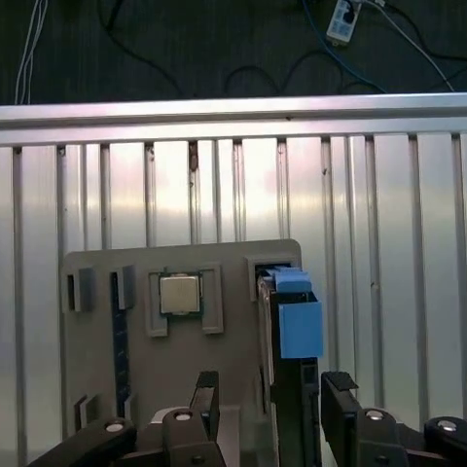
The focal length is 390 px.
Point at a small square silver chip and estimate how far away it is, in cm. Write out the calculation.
Position in the image: (180, 291)
Endpoints: (179, 274), (179, 313)
Size in pixels = 313 - 274 = 39 px
Physical size: about 3.2 cm
Distance = focal length * physical size / size in pixels = 390 * 3.2 / 39 = 32.0 cm
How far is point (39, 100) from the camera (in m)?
1.193
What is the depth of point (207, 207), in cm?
34.6
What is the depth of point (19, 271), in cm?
34.4
